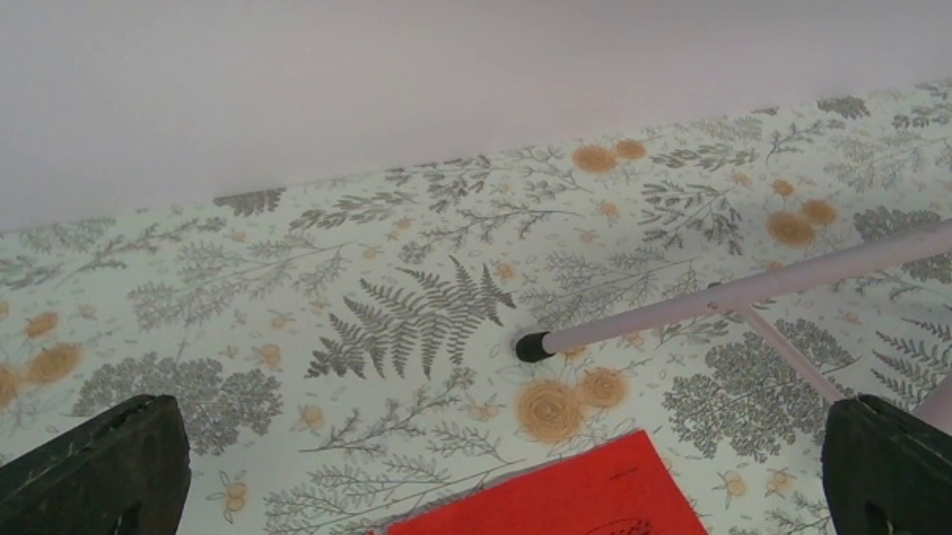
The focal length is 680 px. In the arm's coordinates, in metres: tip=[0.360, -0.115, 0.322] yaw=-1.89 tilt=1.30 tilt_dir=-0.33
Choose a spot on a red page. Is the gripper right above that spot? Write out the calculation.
Red page: pixel (595, 512)
Where the gripper would land: below the image
Error right in the image ≈ 0.069 m
Error up in the image ≈ 0.128 m
Image right, in the arm's axes = (cos(yaw), sin(yaw)) = (cos(-1.89), sin(-1.89)) = (-0.314, -0.949)
Image up, in the arm's axes = (-sin(yaw), cos(yaw)) = (0.949, -0.314)
Move = error right × image right + error up × image up = 0.069 × (-0.314, -0.949) + 0.128 × (0.949, -0.314) = (0.100, -0.106) m
Target = tip + move = (0.360, -0.115) + (0.100, -0.106) = (0.460, -0.221) m
Distance to move = √(0.100² + (-0.106)²) = 0.146 m
Lined up (within 0.02 m)? 0.146 ≥ 0.02, so no
